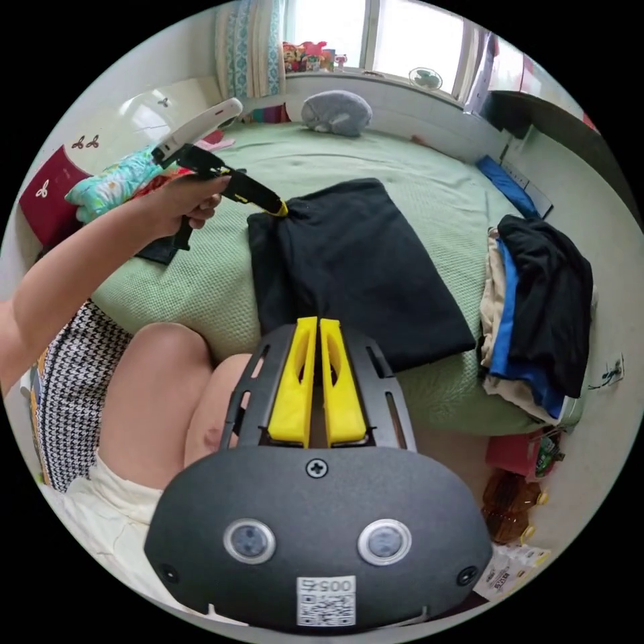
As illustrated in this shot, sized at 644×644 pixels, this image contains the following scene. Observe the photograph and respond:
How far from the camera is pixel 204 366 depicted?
0.242m

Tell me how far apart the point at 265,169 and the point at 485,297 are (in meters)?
0.656

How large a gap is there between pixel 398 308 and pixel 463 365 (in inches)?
5.18

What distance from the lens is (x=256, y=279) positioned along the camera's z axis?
272 millimetres

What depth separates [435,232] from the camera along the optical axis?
327 mm

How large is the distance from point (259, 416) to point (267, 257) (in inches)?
10.64

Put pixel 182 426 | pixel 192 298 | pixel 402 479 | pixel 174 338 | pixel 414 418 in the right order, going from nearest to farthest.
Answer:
pixel 402 479
pixel 182 426
pixel 174 338
pixel 414 418
pixel 192 298

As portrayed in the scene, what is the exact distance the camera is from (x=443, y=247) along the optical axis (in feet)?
1.017

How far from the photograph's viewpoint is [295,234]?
0.946ft

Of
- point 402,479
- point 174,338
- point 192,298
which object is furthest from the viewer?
point 192,298

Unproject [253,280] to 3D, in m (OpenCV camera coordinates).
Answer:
(-0.109, -0.069, 0.276)

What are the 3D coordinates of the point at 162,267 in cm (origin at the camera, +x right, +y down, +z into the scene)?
(-34.6, -12.2, 30.4)

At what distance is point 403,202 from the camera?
37.3 centimetres

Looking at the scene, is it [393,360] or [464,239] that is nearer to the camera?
[393,360]

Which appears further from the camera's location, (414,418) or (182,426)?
(414,418)

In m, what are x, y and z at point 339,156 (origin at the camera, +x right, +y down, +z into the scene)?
(0.056, -0.603, 0.512)

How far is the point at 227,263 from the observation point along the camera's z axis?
291 millimetres

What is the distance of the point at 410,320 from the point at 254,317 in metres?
0.215

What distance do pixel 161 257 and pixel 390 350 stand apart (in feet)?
1.558

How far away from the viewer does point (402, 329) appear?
23.0cm

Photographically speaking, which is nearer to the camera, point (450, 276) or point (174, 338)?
point (174, 338)

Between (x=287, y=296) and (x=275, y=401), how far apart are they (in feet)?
0.666

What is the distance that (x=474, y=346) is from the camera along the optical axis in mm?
210
